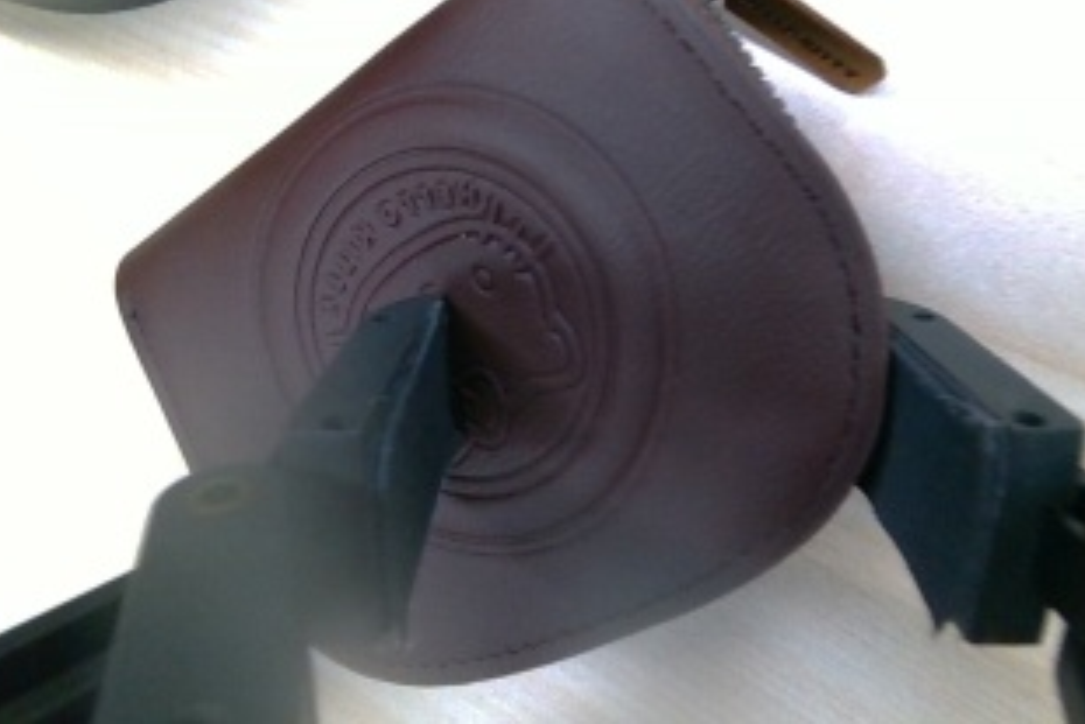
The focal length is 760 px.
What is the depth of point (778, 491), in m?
0.097
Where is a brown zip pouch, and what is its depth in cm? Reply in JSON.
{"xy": [554, 169], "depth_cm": 9.6}
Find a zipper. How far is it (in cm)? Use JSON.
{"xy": [785, 22], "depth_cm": 10.9}
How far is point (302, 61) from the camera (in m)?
0.132
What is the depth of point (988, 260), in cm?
10.9
